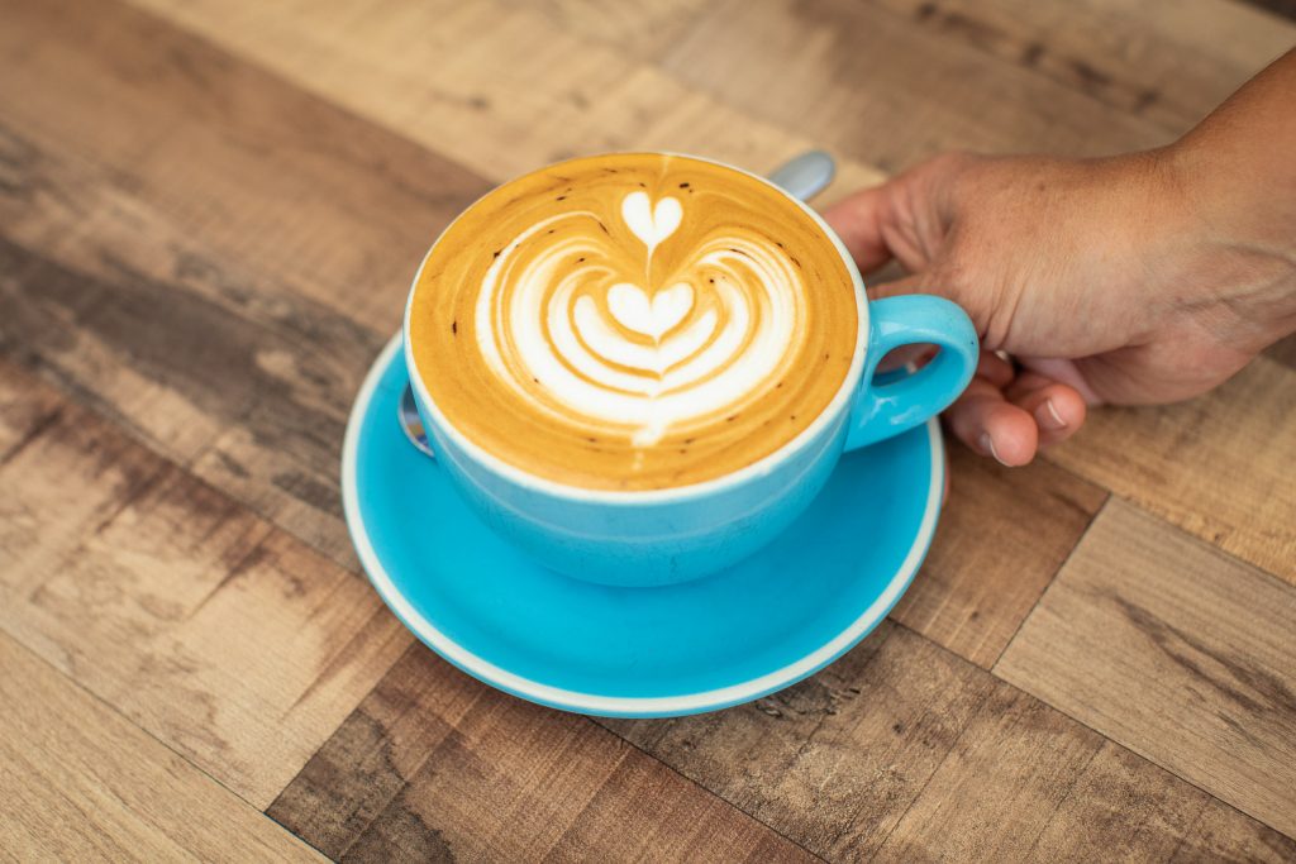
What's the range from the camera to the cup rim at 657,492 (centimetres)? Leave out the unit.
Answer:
38.8
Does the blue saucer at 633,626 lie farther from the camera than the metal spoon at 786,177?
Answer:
no
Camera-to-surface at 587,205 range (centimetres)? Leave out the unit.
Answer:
43.6
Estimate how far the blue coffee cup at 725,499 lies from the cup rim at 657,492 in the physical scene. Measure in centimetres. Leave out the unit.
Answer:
1.6
